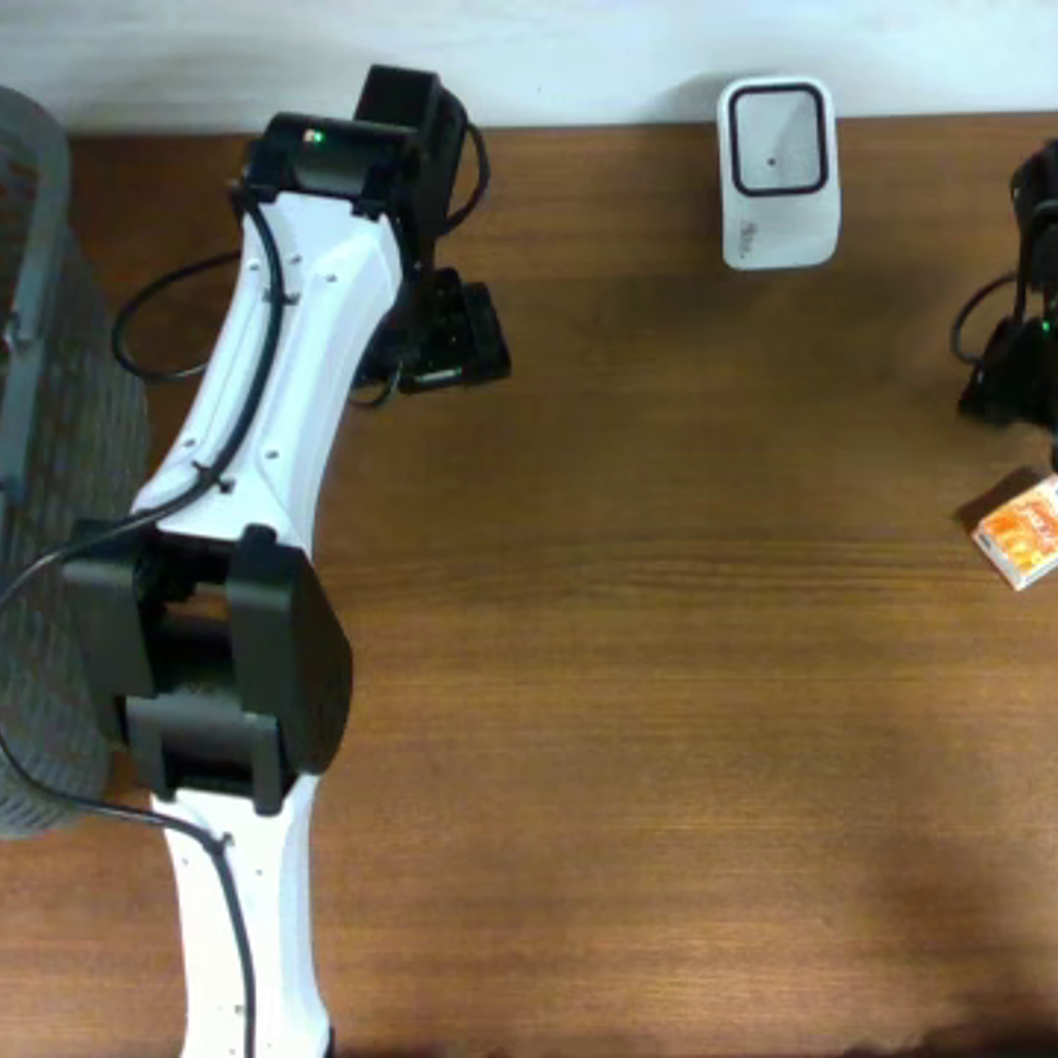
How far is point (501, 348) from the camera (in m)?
0.83
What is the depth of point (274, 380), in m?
0.56
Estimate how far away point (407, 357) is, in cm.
77.9
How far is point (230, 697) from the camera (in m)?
0.56
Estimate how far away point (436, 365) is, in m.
0.80
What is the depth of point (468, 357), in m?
0.80
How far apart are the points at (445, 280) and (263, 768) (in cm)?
35.7
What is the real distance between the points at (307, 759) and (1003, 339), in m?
0.51
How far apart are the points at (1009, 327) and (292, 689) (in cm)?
52.0
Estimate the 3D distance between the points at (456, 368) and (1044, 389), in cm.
34.6
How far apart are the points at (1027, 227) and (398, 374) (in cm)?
36.9
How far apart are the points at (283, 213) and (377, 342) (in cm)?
15.1
